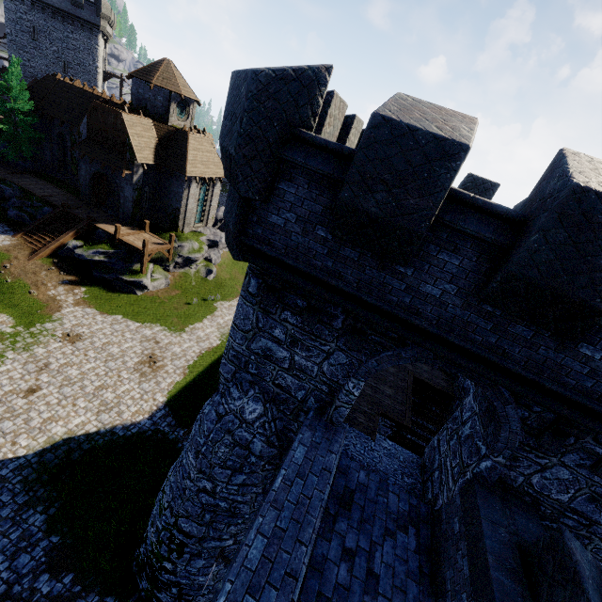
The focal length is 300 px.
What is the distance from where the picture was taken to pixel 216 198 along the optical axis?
3319 centimetres

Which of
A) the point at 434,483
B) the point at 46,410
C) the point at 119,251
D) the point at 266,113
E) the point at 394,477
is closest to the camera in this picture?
the point at 266,113

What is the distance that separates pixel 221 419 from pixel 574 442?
295 inches

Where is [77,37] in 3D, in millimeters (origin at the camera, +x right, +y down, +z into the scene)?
(-29919, -35336, 40312)

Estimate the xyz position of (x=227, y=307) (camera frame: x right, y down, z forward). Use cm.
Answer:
(-721, 60, 2938)

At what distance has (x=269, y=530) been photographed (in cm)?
483

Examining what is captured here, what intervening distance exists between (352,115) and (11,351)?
73.1ft

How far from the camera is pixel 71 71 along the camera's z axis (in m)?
41.8

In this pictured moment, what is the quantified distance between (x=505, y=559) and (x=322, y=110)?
922cm

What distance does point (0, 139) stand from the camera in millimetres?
28984

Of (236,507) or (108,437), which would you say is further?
(108,437)

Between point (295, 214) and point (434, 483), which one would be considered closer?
point (295, 214)

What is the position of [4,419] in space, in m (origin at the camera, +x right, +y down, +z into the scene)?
(-14.40, 5.73, 14.61)

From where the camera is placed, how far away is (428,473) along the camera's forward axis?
819 cm

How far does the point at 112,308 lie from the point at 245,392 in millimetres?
20879

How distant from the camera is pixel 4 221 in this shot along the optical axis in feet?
83.0

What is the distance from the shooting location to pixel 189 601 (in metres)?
10.7

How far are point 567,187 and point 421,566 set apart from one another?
7234mm

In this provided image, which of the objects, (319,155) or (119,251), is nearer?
(319,155)

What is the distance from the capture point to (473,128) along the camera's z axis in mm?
4234

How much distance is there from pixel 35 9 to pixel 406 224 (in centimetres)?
5988

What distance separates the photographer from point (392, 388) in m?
11.6

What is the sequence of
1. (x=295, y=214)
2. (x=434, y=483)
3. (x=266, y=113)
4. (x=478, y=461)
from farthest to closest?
(x=434, y=483) > (x=478, y=461) > (x=295, y=214) > (x=266, y=113)
